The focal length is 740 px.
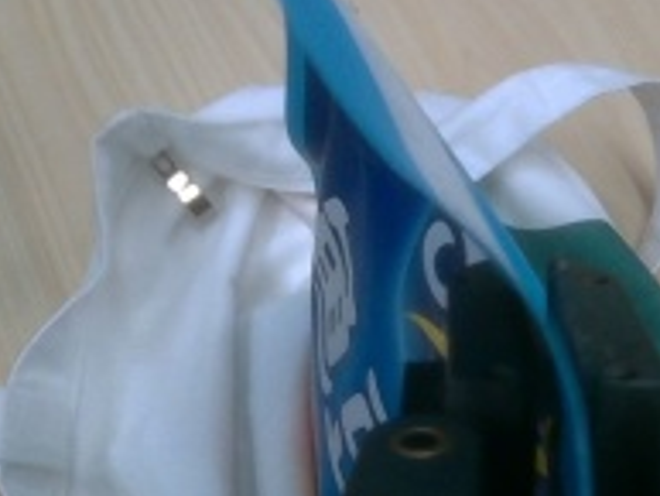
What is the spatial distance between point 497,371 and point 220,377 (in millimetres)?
181

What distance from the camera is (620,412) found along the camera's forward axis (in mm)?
72

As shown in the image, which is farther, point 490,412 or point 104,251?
point 104,251

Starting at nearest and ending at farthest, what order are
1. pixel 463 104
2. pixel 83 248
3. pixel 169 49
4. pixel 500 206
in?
pixel 500 206 → pixel 463 104 → pixel 83 248 → pixel 169 49

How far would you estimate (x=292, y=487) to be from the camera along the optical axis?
23.6cm

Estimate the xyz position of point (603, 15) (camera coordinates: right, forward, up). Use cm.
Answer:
(13.8, 36.2, 11.8)

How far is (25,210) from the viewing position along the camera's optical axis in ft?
1.126

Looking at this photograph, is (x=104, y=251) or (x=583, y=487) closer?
(x=583, y=487)

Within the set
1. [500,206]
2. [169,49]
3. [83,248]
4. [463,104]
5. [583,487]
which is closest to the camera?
[583,487]

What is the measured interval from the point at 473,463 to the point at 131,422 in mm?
226

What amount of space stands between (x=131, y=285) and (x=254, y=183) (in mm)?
60

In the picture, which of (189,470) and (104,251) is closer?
(189,470)

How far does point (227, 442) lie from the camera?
0.799ft

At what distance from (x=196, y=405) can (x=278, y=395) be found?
0.089 feet

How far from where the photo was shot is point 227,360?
0.257 m

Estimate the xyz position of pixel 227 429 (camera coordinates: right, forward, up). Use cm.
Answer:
(-3.2, 24.5, -5.8)

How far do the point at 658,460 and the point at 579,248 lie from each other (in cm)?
17.5

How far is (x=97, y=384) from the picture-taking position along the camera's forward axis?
0.278 meters

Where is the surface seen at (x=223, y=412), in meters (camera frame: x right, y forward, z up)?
(-0.033, 0.248, -0.053)

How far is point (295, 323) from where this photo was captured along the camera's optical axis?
26.2 cm

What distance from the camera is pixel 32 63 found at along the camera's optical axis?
37.2cm

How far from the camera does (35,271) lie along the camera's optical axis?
1.089ft

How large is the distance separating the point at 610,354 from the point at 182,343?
213 mm
